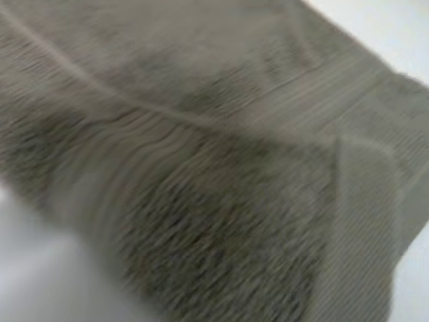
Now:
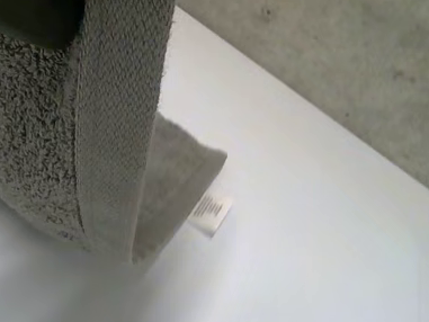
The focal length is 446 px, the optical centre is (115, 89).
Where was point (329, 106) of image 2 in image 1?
out of view
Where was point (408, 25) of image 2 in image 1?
out of view
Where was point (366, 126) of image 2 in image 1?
out of view
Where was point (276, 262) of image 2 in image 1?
out of view
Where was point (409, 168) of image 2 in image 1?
out of view
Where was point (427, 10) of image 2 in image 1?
out of view
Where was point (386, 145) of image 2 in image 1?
out of view
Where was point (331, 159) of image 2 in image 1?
out of view
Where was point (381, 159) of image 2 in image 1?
out of view
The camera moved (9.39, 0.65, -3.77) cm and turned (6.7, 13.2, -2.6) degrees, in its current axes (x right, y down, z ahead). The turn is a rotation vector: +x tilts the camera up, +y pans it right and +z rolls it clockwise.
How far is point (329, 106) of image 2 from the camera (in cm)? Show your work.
Same point in image 1: out of view, so can't triangulate
Depth ~ 67.7 cm
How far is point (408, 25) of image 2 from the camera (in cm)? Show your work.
Same point in image 1: out of view, so can't triangulate
Depth ~ 59.9 cm
